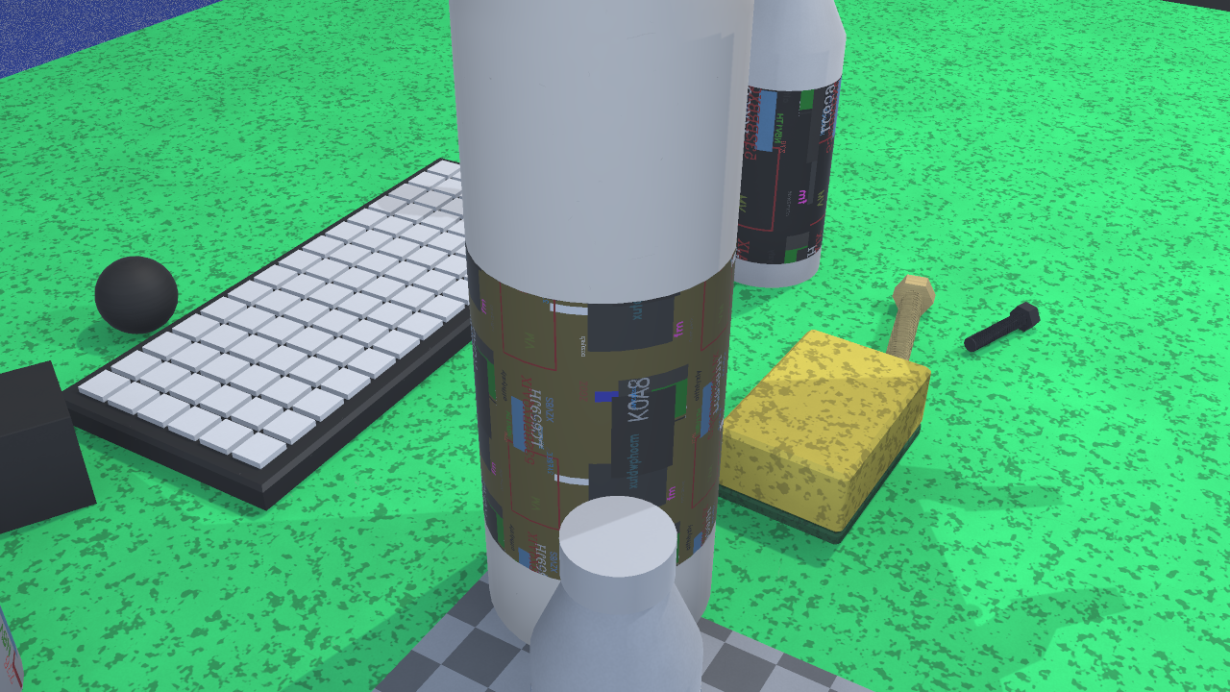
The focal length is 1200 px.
Teleop here, how wide is the sponge at (822, 433) so I can set the jaws in centimetres? Roughly is fine. Spell it out.
Answer: Seven centimetres
How far do you reckon the sponge at (822, 433) is from the ball at (135, 295) in centimetres? Roughly is fine. Spell it out.
Answer: Thirty-four centimetres
depth of the sponge at (822, 433)
Report lengths in centimetres. Roughly is fine. Spell it out.
Answer: Fifty centimetres
